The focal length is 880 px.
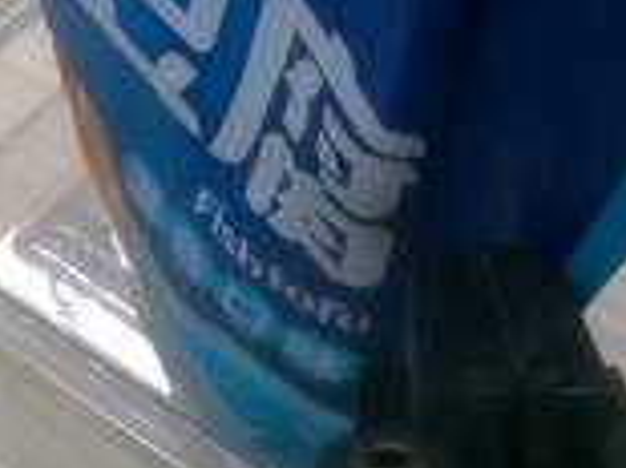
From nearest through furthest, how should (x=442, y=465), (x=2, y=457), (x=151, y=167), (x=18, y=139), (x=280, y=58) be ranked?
1. (x=442, y=465)
2. (x=280, y=58)
3. (x=151, y=167)
4. (x=2, y=457)
5. (x=18, y=139)

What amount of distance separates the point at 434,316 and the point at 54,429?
18.7 centimetres

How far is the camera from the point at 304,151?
135mm

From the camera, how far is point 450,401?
0.078m

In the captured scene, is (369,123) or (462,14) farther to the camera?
(369,123)

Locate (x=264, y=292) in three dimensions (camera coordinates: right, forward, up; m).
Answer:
(-0.009, 0.165, -0.011)

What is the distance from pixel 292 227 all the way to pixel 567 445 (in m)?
0.073

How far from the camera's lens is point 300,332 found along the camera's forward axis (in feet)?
0.547

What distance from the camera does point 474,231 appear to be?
0.112 m

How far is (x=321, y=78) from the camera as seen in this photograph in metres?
0.124

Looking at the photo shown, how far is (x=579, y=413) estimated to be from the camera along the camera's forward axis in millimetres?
76

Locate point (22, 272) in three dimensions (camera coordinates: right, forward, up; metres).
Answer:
(-0.088, 0.278, -0.012)

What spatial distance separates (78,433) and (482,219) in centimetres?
17.6

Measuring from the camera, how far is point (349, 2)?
11.4cm

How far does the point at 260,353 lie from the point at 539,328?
3.92 inches

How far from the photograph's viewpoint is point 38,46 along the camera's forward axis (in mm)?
323

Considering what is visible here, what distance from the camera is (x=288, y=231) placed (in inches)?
5.67

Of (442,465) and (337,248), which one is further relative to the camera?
(337,248)

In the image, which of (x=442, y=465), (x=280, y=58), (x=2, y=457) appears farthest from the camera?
(x=2, y=457)

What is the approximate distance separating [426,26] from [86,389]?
0.635 feet

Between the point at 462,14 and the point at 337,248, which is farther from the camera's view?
the point at 337,248

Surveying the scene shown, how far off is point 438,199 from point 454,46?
0.028 meters

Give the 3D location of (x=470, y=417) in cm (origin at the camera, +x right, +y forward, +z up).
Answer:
(1.4, 7.8, -1.7)
